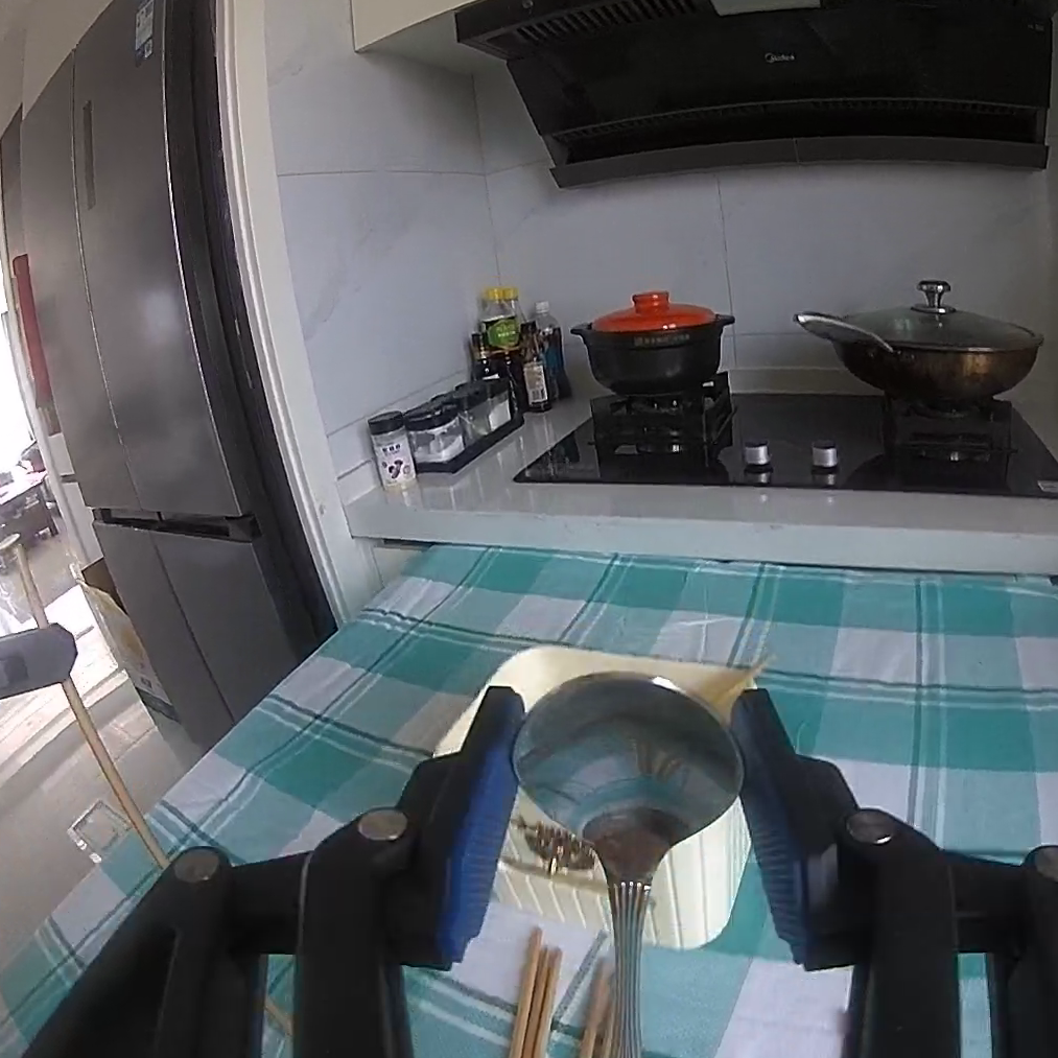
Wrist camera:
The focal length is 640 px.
> Find the orange-lidded pot. Give the pixel, then the depth in inches.
<652, 348>, 34.9 inches
> What is the depth value of the cream-coloured utensil tray in inches?
It's 11.6 inches away.
> Find a metal spoon. Give the pixel, then the depth in inches.
<625, 755>, 4.4 inches
